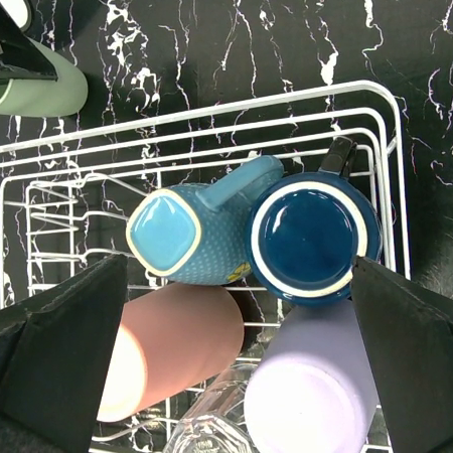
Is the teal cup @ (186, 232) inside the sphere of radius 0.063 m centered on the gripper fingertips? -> No.
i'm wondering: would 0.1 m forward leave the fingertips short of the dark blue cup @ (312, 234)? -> No.
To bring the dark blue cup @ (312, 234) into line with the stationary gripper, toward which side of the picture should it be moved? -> Left.
